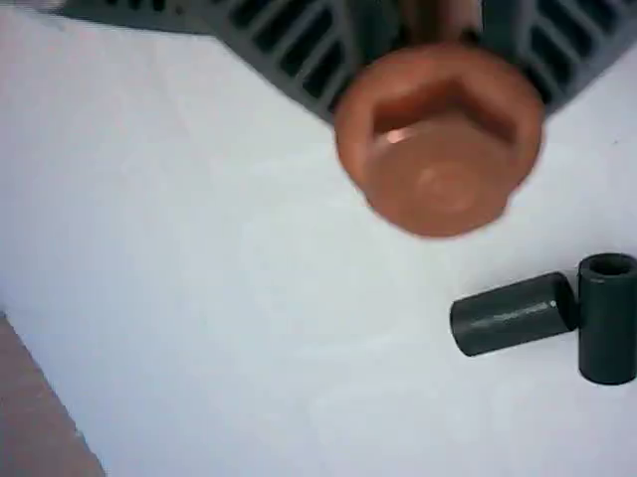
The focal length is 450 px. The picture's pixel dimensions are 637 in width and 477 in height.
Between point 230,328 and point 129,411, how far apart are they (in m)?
0.06

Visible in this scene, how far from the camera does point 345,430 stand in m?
0.24

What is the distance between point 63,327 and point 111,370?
33 mm

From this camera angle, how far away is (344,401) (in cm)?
24.1

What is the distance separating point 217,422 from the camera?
0.742 ft

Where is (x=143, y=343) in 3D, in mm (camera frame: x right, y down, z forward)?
(-90, 54, 233)

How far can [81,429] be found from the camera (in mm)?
209

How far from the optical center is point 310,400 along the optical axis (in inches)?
9.47

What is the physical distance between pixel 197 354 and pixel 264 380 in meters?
0.04

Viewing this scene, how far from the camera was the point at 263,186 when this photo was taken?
24.6 cm

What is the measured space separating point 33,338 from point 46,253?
0.146ft

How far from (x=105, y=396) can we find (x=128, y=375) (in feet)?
0.04

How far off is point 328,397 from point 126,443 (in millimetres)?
101

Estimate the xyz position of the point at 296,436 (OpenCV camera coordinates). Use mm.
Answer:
(-11, 102, 232)

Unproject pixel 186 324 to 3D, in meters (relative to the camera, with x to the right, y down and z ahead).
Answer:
(-0.071, 0.046, 0.241)

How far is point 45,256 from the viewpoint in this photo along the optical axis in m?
0.24

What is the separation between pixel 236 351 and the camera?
9.55 inches

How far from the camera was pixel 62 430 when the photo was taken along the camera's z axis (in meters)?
0.21
